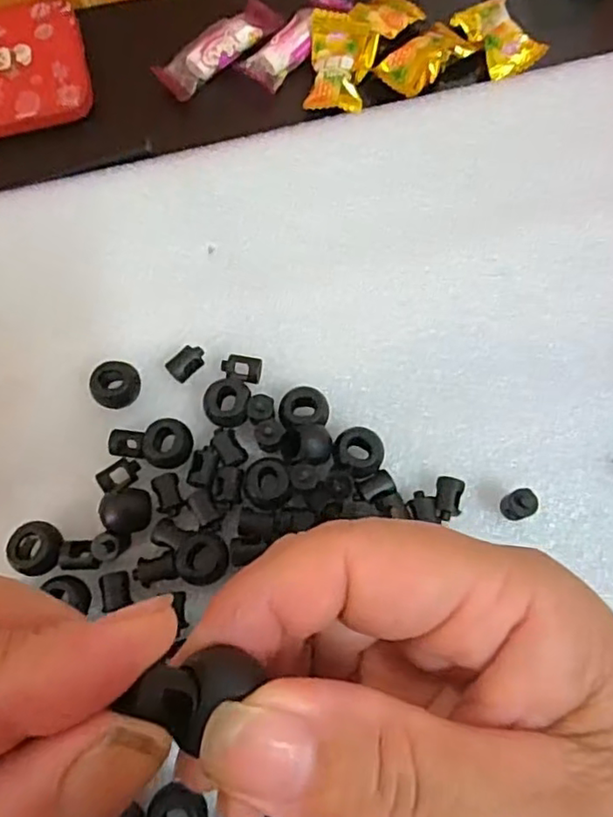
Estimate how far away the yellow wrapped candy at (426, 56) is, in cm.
28.7
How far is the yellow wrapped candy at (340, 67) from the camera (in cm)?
28.1
